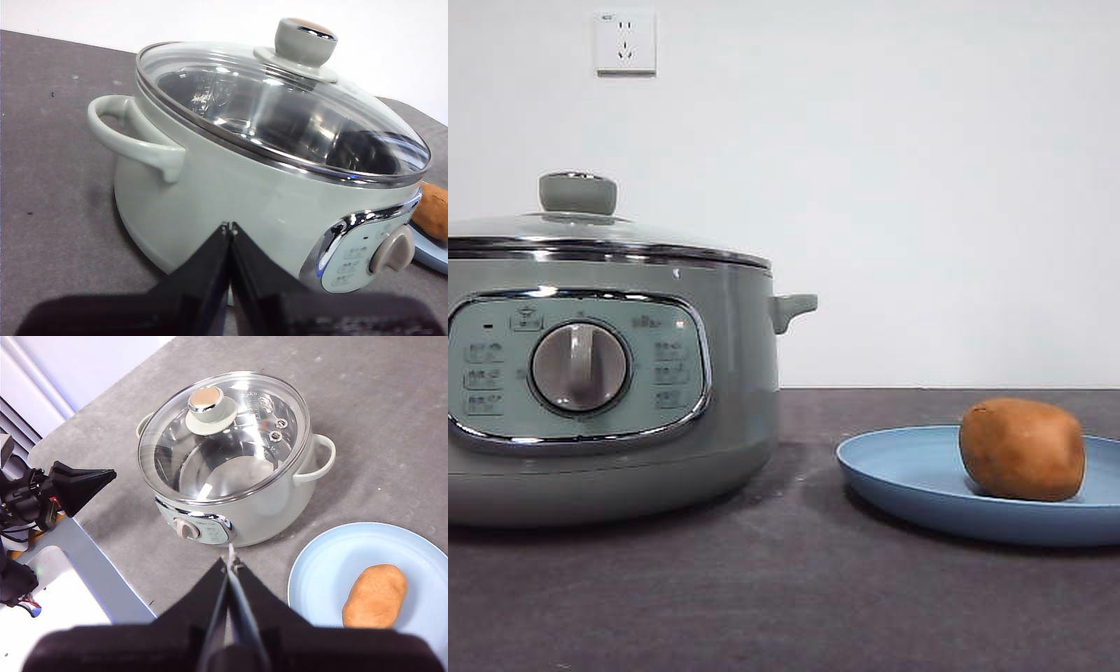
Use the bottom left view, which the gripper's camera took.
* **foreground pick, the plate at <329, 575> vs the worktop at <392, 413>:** The plate.
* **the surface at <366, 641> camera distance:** 5.5 cm.
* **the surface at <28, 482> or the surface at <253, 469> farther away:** The surface at <253, 469>.
